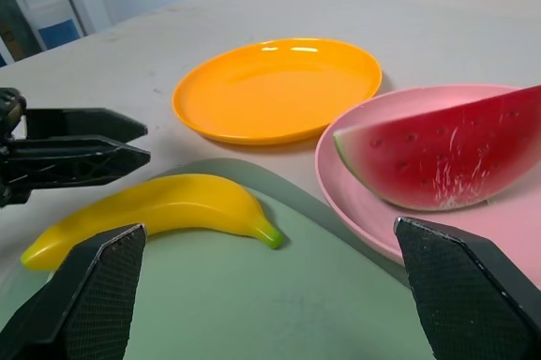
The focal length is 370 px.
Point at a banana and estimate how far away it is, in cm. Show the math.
Position in the image: (189, 201)
Endpoints: (47, 229), (260, 208)
Size in the image = sqrt((260 - 47)^2 + (229 - 208)^2) = 214 px
Physical size: about 14.1 cm
Depth = focal length * physical size / size in the image = 370 * 14.1 / 214 = 24.4 cm
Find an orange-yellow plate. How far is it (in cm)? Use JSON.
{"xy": [279, 84], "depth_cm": 39.7}
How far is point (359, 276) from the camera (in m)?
0.210
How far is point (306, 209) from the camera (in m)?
0.257
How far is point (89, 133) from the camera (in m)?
0.258
